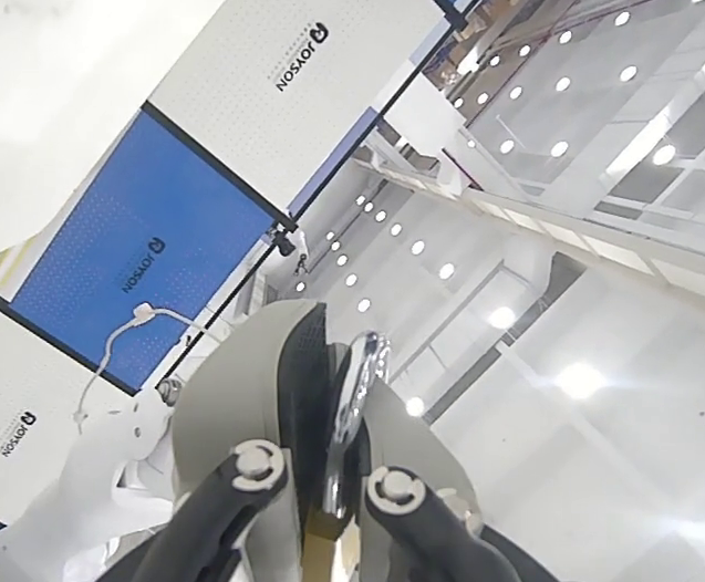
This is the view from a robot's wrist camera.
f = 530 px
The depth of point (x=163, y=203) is 3.15 m.
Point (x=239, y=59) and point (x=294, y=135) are 0.48 m apart.
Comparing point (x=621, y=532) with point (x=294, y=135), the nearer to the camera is point (x=294, y=135).
